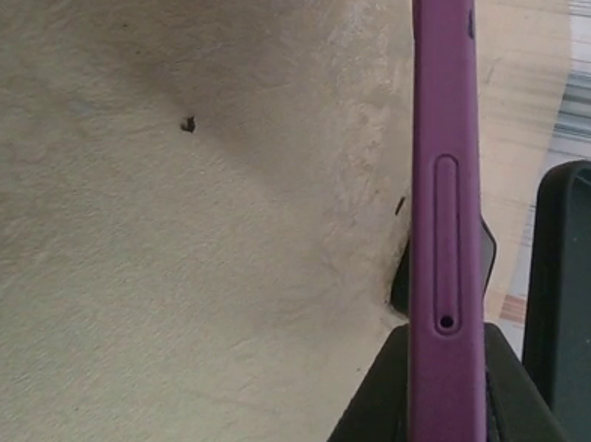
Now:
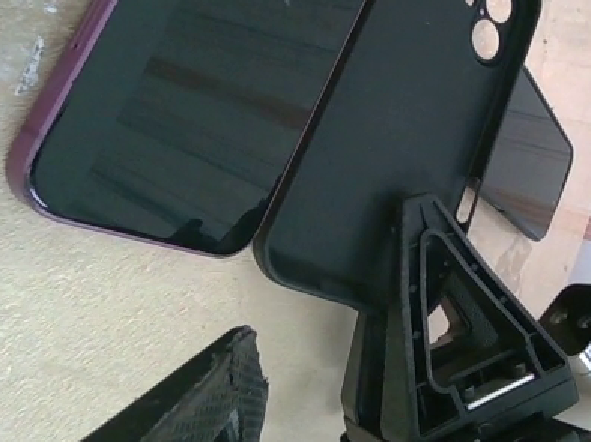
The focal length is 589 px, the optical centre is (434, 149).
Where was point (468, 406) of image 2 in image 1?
out of view
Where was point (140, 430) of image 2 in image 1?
on the gripper
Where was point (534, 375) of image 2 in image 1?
out of view
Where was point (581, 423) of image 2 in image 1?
out of view
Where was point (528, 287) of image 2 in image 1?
hidden
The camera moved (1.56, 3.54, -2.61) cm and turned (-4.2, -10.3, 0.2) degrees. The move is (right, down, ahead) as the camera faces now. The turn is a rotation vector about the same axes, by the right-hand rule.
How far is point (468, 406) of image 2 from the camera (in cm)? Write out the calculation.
Match in image 1: out of view, so can't triangulate
Depth by eye ≈ 18.4 cm
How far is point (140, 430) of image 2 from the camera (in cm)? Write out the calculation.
Match in image 1: it moves with the camera, so can't triangulate
Depth by eye ≈ 6.5 cm
